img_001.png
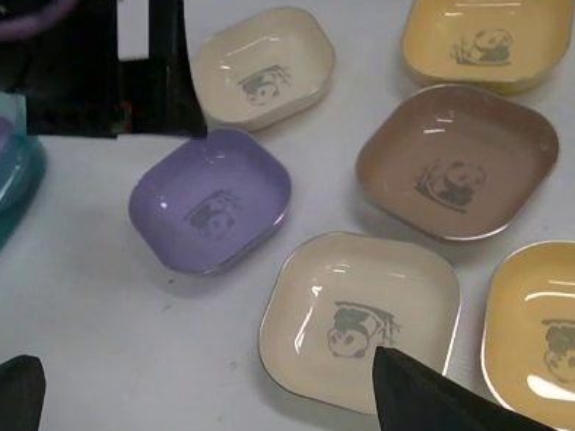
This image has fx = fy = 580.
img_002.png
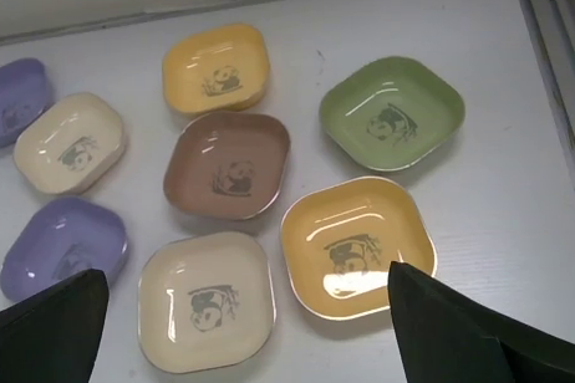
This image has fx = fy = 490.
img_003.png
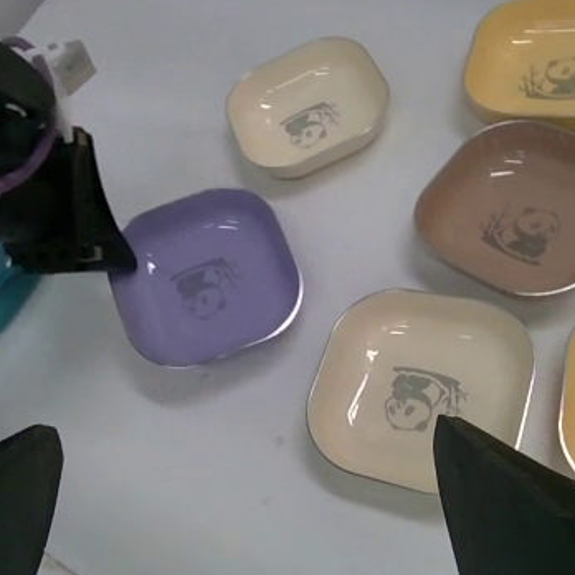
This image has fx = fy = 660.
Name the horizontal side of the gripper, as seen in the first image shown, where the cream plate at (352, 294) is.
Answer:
right
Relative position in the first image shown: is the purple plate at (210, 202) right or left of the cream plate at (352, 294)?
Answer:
left
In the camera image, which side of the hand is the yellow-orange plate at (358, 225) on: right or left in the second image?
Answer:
right
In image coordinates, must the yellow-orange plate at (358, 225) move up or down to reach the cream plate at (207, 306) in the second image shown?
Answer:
down
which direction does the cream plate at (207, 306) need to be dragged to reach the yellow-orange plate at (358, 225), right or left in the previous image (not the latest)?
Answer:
right
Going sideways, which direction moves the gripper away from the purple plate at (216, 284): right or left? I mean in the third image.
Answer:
right
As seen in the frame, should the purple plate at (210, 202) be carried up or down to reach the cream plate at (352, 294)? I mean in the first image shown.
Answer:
down
